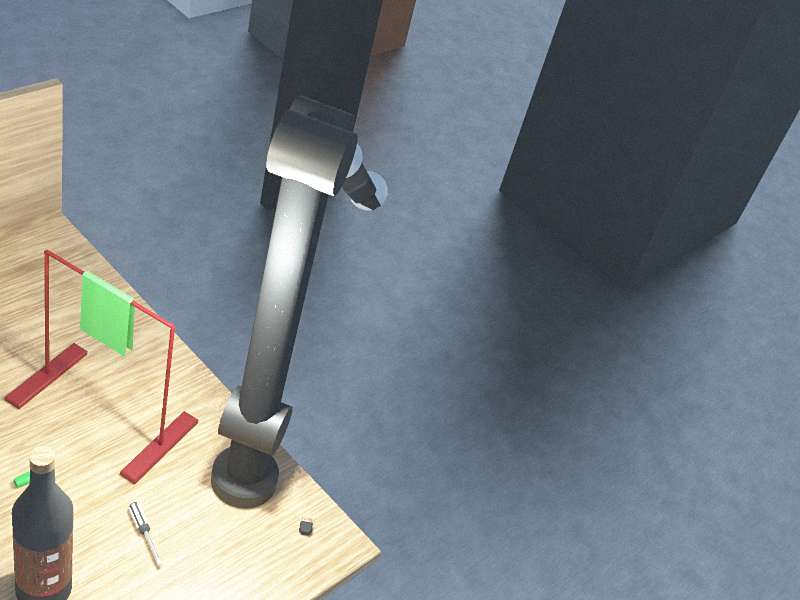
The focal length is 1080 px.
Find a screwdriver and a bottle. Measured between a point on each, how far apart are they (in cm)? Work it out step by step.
Screwdriver: at (143, 526), depth ≈ 160.7 cm
Bottle: at (43, 533), depth ≈ 137.1 cm
Difference in the image plane ≈ 8.2 cm
Depth difference = 160.7 - 137.1 = 23.6 cm
Distance = √(difference in the image plane² + depth difference²) = √(8.2² + 23.6²) = 25.0 cm
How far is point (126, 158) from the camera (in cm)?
328.8
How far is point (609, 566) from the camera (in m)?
2.576
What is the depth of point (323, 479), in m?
2.579
